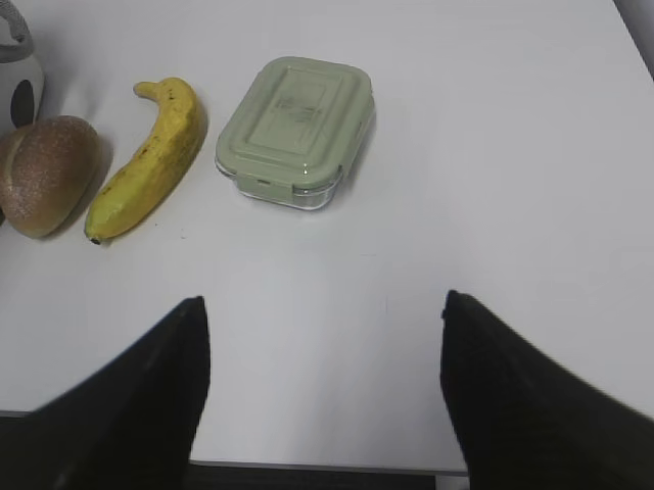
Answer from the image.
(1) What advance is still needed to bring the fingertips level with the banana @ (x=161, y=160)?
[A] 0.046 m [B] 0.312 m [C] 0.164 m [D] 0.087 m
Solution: B
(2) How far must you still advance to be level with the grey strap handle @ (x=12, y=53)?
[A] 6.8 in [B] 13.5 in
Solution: B
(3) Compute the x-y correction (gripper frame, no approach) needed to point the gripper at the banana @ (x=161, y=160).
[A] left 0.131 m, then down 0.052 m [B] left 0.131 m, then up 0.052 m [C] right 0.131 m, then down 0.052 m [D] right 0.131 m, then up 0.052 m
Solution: A
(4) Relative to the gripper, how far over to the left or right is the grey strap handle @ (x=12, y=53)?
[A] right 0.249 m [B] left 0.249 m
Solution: B
